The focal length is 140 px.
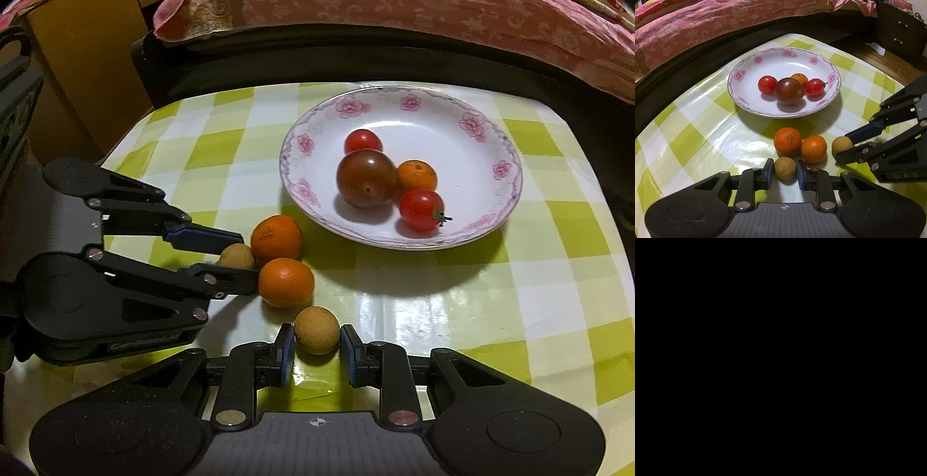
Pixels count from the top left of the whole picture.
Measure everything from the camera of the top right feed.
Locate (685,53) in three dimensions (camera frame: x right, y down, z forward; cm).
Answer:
(-19.3, -13.4, 22.1)

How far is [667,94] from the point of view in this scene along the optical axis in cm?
21.7

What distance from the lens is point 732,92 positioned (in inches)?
7.84

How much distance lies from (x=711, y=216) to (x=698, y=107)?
0.726 ft

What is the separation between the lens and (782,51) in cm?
27.1

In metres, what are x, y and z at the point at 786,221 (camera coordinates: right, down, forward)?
(0.002, 0.039, 0.045)

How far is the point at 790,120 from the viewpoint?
7.99 inches

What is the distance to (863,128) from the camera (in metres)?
0.146

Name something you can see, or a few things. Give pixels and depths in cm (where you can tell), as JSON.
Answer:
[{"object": "flowered plate", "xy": [739, 74], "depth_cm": 23.7}, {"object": "dark drawer cabinet", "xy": [900, 27]}, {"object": "pink quilt", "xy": [716, 23], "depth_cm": 22.9}, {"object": "longan", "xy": [841, 145], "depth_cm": 15.0}]

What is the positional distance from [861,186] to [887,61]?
4.019 feet

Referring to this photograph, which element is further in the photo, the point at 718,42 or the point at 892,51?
the point at 892,51

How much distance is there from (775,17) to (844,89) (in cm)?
26.8

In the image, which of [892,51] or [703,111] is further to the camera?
[892,51]

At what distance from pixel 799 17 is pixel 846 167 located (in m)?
0.438

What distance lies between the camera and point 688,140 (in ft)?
0.603

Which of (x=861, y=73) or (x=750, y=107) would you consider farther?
(x=861, y=73)

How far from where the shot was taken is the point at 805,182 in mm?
102

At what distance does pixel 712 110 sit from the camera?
0.218m
